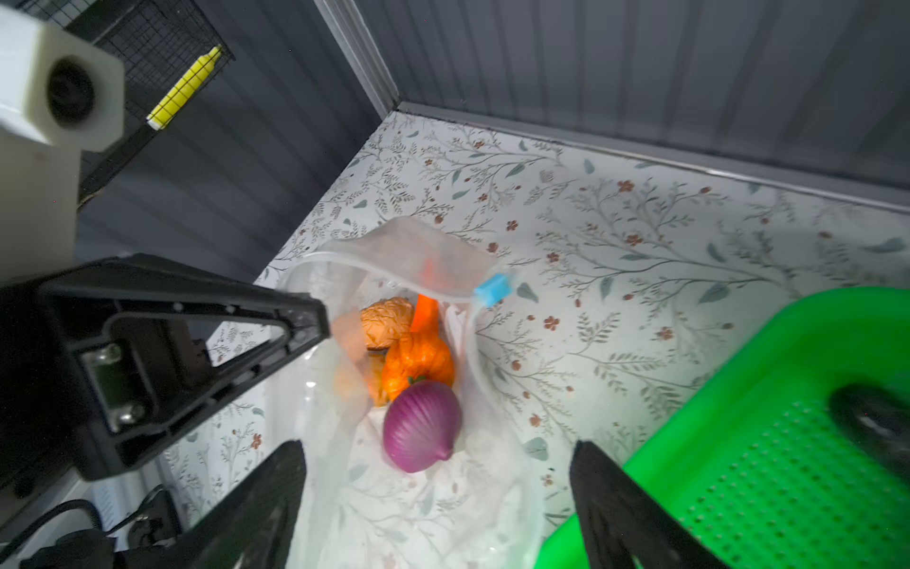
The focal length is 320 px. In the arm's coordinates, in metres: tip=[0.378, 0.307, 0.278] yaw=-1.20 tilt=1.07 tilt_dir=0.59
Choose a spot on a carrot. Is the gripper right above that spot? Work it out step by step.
Carrot: at (427, 311)
Going straight down, the gripper lands at: (534, 480)
Gap right in the image ≈ -0.094 m
Gap up in the image ≈ 0.163 m
Image right, in the arm's axes = (cos(yaw), sin(yaw)) = (cos(-1.20), sin(-1.20)) = (0.362, -0.932)
Image up, in the arm's axes = (-sin(yaw), cos(yaw)) = (0.932, 0.362)
Move = gap right · image right + gap up · image up = -0.094 · (0.362, -0.932) + 0.163 · (0.932, 0.362) = (0.118, 0.147) m
New position = tip + move = (0.378, 0.307) + (0.118, 0.147) = (0.496, 0.454) m
Distance to move = √(0.118² + 0.147²) = 0.189 m
Lined up (within 0.02 m)? 0.189 ≥ 0.02, so no
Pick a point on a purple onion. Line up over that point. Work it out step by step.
Purple onion: at (422, 426)
Going straight down, the gripper lands at: (534, 480)
Gap right in the image ≈ -0.074 m
Gap up in the image ≈ 0.035 m
Image right, in the arm's axes = (cos(yaw), sin(yaw)) = (cos(-1.20), sin(-1.20)) = (0.362, -0.932)
Image up, in the arm's axes = (-sin(yaw), cos(yaw)) = (0.932, 0.362)
Move = gap right · image right + gap up · image up = -0.074 · (0.362, -0.932) + 0.035 · (0.932, 0.362) = (0.006, 0.082) m
New position = tip + move = (0.378, 0.307) + (0.006, 0.082) = (0.384, 0.389) m
Distance to move = √(0.006² + 0.082²) = 0.082 m
Lined up to begin with (within 0.02 m)? 0.082 ≥ 0.02, so no
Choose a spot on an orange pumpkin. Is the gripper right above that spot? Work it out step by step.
Orange pumpkin: at (419, 362)
Going straight down, the gripper lands at: (534, 480)
Gap right in the image ≈ -0.091 m
Gap up in the image ≈ 0.094 m
Image right, in the arm's axes = (cos(yaw), sin(yaw)) = (cos(-1.20), sin(-1.20)) = (0.362, -0.932)
Image up, in the arm's axes = (-sin(yaw), cos(yaw)) = (0.932, 0.362)
Move = gap right · image right + gap up · image up = -0.091 · (0.362, -0.932) + 0.094 · (0.932, 0.362) = (0.055, 0.119) m
New position = tip + move = (0.378, 0.307) + (0.055, 0.119) = (0.433, 0.426) m
Distance to move = √(0.055² + 0.119²) = 0.131 m
Lined up (within 0.02 m)? 0.131 ≥ 0.02, so no
